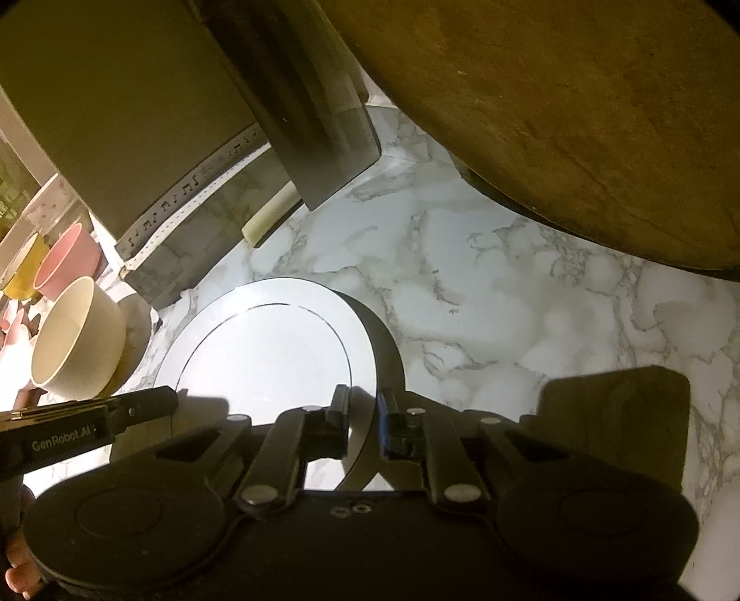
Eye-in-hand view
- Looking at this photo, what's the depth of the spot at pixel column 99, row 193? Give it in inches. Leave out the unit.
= 7.2
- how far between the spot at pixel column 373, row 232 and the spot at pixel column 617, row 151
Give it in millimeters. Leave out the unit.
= 176
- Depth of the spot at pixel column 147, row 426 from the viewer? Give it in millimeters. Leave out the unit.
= 188
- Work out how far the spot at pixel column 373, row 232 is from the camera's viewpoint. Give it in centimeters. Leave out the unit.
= 24.9
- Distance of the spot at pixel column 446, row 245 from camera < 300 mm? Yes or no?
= Yes.
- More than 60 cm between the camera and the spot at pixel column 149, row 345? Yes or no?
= No.
